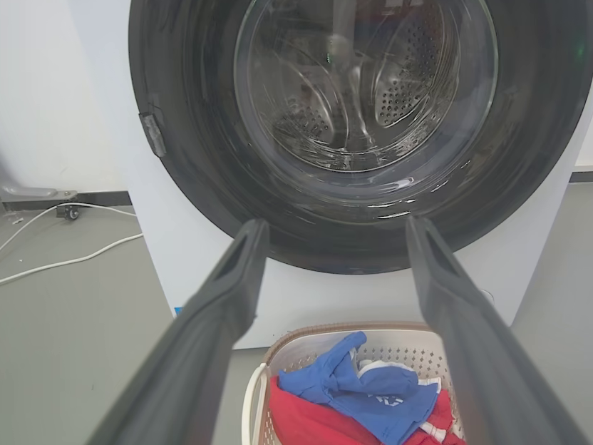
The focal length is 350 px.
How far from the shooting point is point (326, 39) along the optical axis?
399 mm

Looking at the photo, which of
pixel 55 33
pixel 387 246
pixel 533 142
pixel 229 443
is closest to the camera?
pixel 533 142

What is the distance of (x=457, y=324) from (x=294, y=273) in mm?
484

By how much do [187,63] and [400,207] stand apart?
11.66 inches

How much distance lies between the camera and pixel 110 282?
0.893 m

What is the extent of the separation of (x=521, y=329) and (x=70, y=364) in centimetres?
86.1

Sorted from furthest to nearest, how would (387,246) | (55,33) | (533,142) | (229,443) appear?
(55,33) → (229,443) → (387,246) → (533,142)

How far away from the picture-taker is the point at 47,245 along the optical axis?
1.045 metres

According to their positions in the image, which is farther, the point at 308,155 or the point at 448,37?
the point at 308,155

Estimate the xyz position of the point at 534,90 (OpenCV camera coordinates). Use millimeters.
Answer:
(262, -147, 345)

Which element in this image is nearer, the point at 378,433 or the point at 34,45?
the point at 378,433

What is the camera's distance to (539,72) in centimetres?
33.3

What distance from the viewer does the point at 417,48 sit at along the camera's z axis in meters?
0.401

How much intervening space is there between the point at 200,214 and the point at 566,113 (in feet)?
1.528

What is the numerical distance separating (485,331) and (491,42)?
0.402 meters

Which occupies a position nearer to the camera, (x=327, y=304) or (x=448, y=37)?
(x=448, y=37)

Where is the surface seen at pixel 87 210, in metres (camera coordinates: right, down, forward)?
(-0.641, -0.038, 1.182)

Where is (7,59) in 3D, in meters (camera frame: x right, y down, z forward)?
(-0.712, -0.404, 0.929)

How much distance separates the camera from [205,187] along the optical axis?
0.432 metres

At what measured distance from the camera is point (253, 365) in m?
0.644

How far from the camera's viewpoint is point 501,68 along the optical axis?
0.347m

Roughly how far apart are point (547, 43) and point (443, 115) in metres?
0.148

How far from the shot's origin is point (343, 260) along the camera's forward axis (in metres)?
0.480
